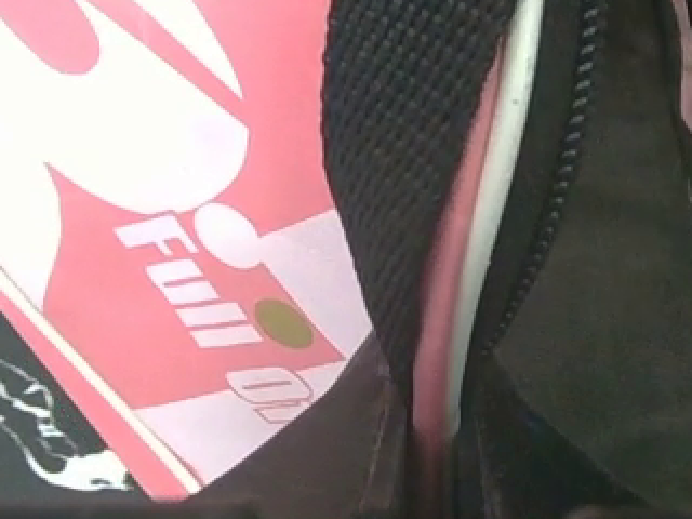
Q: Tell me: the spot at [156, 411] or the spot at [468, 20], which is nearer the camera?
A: spot at [468, 20]
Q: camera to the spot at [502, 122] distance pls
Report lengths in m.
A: 0.093
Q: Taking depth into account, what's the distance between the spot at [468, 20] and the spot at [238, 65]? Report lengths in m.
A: 0.190
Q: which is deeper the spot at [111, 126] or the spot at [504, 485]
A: spot at [111, 126]
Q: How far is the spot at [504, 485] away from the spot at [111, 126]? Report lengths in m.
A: 0.224
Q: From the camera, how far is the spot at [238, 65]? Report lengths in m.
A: 0.273
